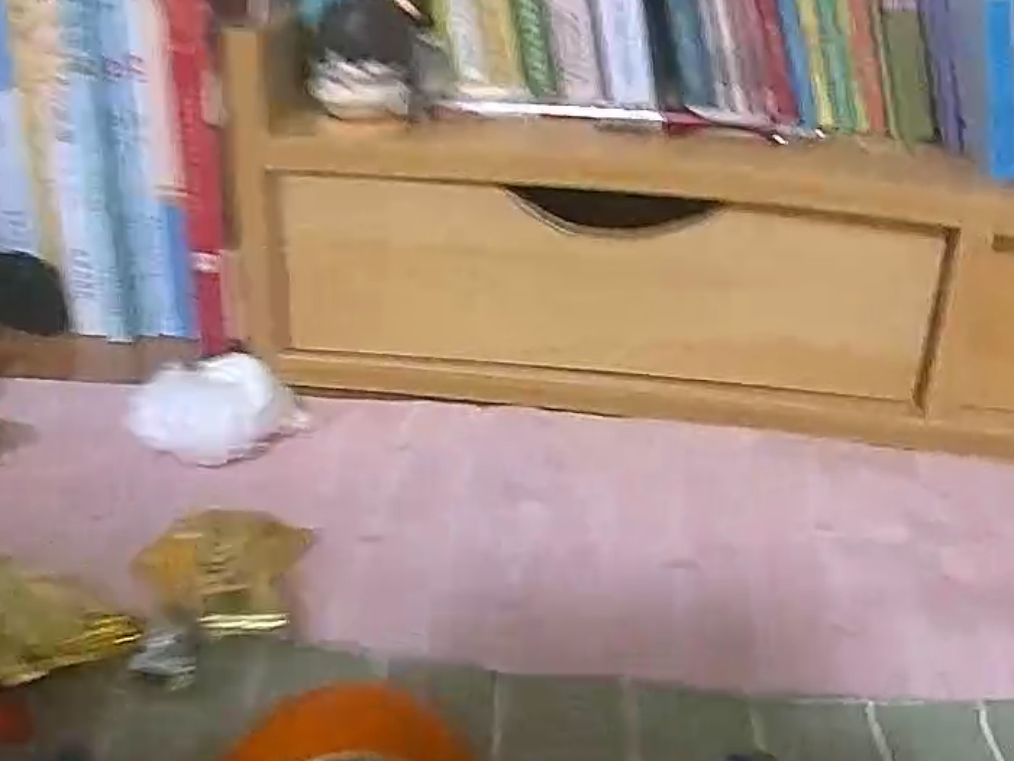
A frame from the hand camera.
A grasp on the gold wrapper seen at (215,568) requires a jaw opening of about 4 centimetres.
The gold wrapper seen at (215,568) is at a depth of 26 centimetres.
